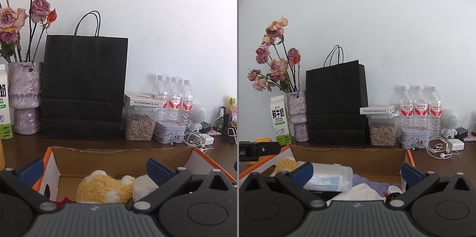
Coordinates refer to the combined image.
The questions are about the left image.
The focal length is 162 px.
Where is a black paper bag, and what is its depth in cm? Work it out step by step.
Position in the image: (83, 88)
Endpoints: (43, 72), (125, 78)
Size in the image = sqrt((125 - 43)^2 + (78 - 72)^2) = 82 px
Actual size ≈ 24.9 cm
Distance from the camera = focal length * actual size / size in the image = 162 * 24.9 / 82 = 49.2 cm
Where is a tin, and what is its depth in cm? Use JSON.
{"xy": [170, 131], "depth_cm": 50.6}
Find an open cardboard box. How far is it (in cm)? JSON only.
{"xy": [118, 157], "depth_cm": 31.6}
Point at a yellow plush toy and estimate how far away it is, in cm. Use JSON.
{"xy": [105, 186], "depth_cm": 19.2}
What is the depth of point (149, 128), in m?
0.52
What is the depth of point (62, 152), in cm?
30.4
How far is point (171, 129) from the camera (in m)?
0.51
